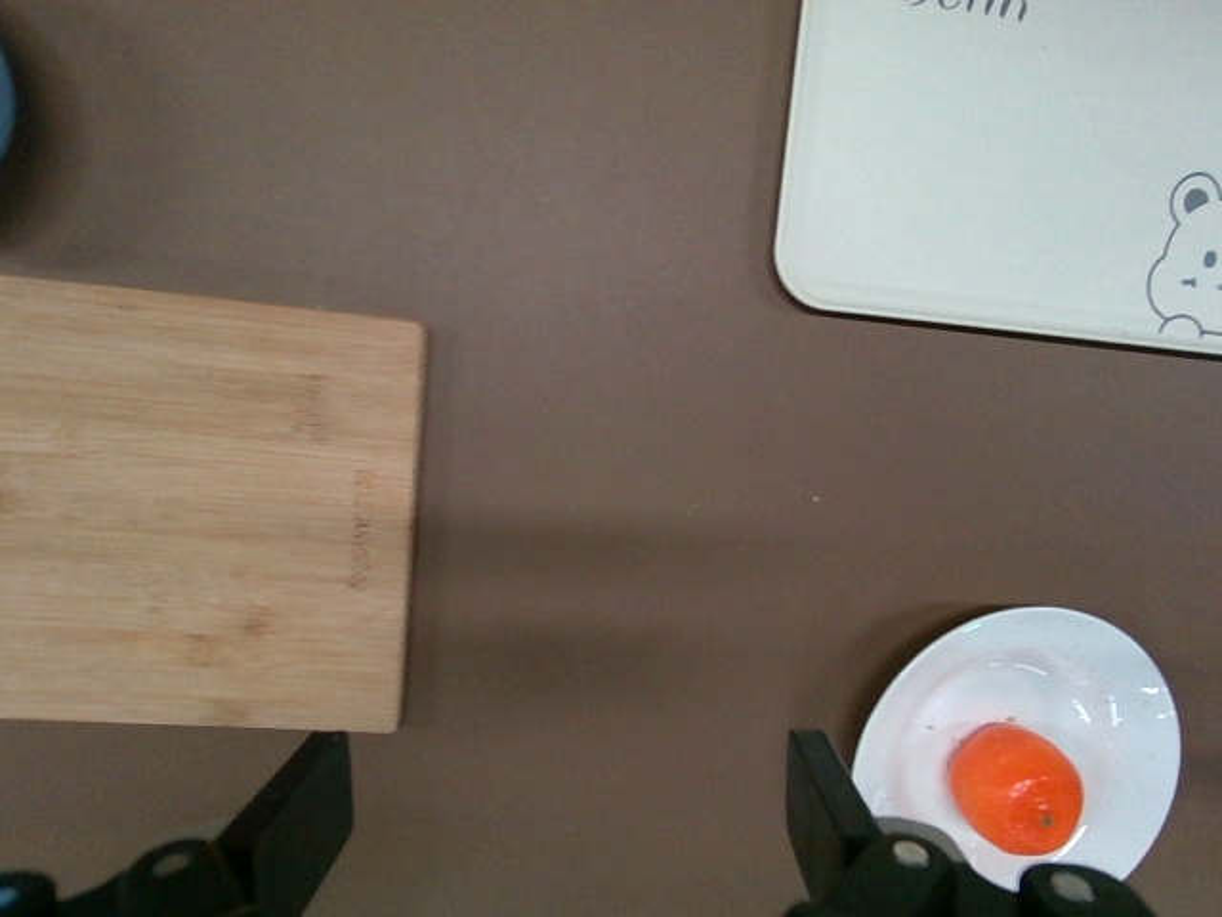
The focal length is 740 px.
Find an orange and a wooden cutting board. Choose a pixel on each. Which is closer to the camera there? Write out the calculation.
Orange: pixel (1016, 788), depth: about 44.7 cm
Wooden cutting board: pixel (210, 453), depth: about 39.6 cm
Compare the depths: 39.6 < 44.7
Closer: wooden cutting board
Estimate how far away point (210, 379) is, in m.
0.391
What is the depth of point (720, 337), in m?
0.438
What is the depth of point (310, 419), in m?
0.400
